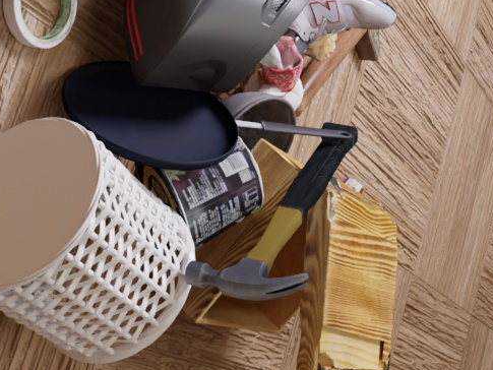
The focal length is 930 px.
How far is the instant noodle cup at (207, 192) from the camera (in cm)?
108.7
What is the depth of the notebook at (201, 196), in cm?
126.4
